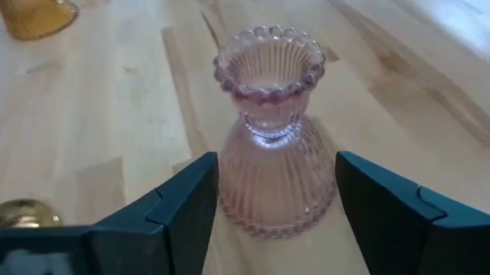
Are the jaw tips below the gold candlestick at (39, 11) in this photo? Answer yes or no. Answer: Yes
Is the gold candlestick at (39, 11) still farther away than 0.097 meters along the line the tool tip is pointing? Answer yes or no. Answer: Yes
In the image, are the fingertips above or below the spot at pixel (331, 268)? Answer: Above
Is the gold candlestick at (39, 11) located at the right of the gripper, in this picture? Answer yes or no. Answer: No
